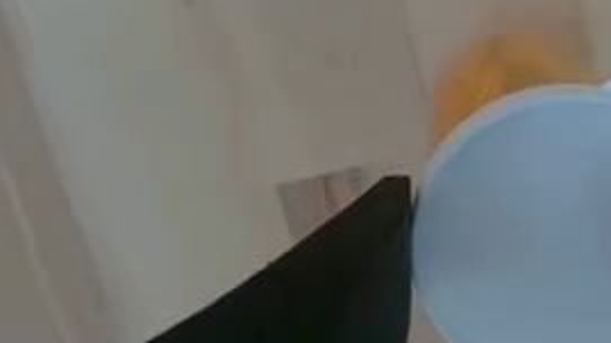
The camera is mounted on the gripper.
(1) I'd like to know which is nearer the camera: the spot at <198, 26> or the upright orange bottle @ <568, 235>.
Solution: The upright orange bottle @ <568, 235>, by the look of it.
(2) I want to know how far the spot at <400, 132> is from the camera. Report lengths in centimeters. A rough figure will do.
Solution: 19 centimeters.
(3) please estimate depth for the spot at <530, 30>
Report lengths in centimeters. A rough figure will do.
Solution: Estimated at 17 centimeters.
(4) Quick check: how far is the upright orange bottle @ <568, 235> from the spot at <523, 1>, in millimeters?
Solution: It comes to 92 millimeters.
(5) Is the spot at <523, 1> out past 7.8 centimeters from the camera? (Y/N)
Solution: Y
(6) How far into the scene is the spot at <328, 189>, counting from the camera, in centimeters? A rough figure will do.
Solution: The depth is 20 centimeters.
